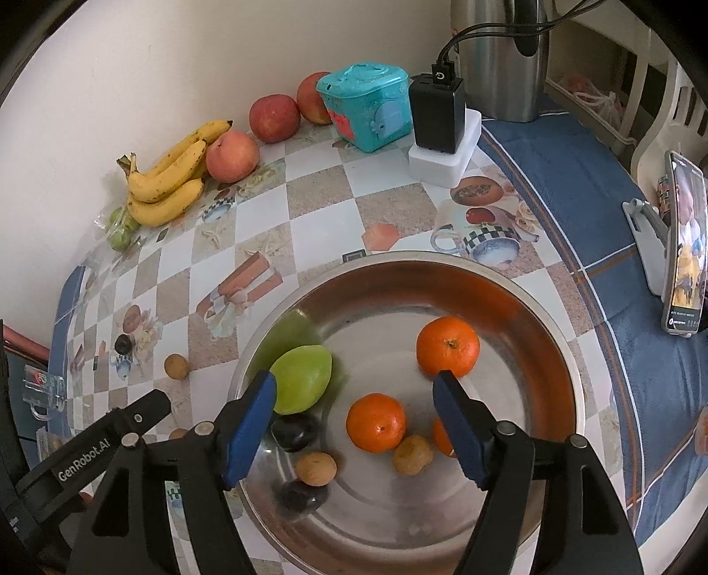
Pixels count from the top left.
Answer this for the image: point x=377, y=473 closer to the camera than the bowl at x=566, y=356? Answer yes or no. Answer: no
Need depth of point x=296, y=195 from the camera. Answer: ~10.6 inches
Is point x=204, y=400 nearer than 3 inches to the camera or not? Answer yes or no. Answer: no
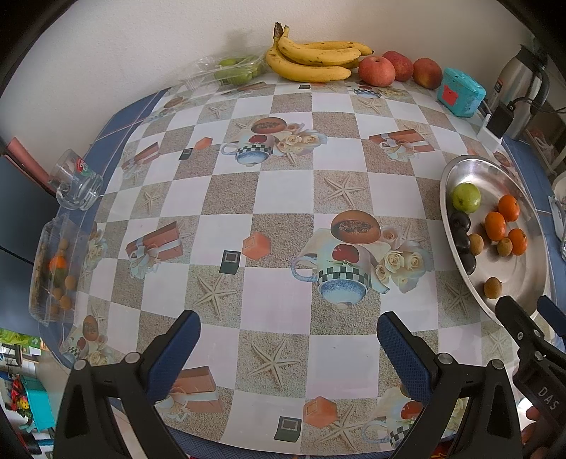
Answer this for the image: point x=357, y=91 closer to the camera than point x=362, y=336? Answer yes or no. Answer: no
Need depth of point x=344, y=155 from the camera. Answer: ~10.0 inches
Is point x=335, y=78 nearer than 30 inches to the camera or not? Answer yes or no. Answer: yes
